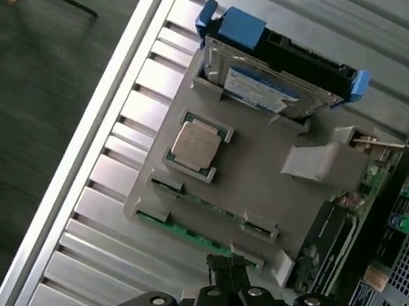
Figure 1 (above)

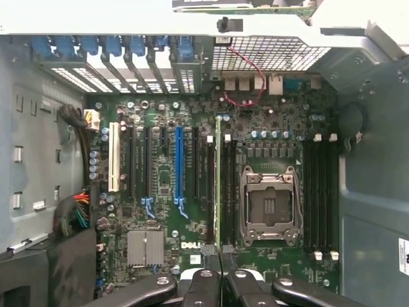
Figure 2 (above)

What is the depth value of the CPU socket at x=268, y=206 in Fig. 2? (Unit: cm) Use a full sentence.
The distance from the camera to the CPU socket at x=268, y=206 in Fig. 2 comes out to 33 centimetres.
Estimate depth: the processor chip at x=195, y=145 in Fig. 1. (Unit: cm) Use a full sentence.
The distance between the lens and the processor chip at x=195, y=145 in Fig. 1 is 35 centimetres.
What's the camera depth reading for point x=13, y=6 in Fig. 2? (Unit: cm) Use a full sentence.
From where the picture was taken, point x=13, y=6 in Fig. 2 is about 19 centimetres away.
